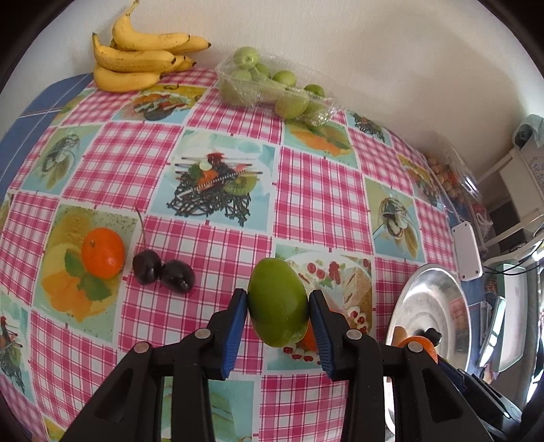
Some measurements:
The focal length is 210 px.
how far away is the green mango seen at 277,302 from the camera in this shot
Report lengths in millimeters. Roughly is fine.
110
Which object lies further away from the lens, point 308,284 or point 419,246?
point 419,246
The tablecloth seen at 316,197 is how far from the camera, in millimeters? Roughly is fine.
229
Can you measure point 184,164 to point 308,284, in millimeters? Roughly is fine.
176
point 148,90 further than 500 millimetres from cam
nope
